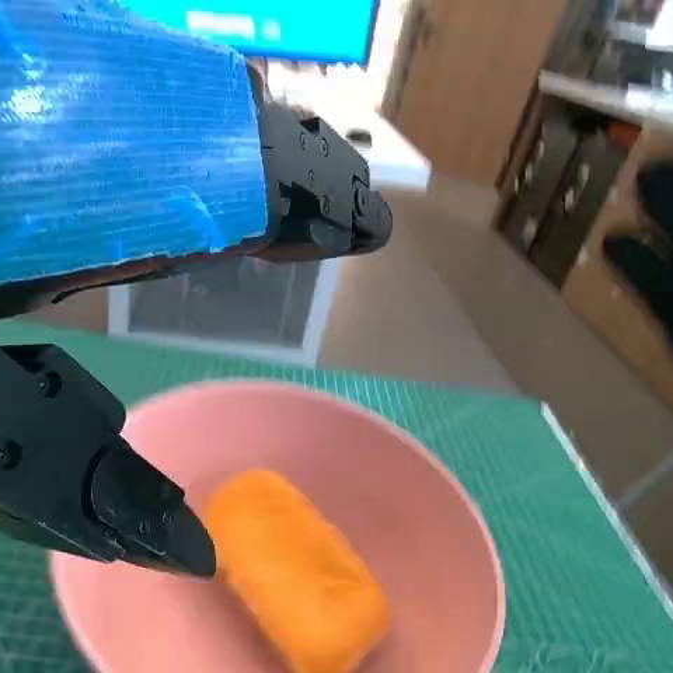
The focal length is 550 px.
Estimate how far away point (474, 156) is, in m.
3.087
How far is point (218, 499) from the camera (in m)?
0.301
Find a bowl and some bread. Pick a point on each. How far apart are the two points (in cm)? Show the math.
Bowl: pixel (438, 490), depth ≈ 28.5 cm
Bread: pixel (299, 568), depth ≈ 27.3 cm
Difference across the image ≈ 8.1 cm
Depth difference = 28.5 − 27.3 = 1.2 cm
Total distance = √(difference across the image² + depth difference²) = √(8.1² + 1.2²) = 8.2 cm
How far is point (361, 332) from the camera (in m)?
1.881
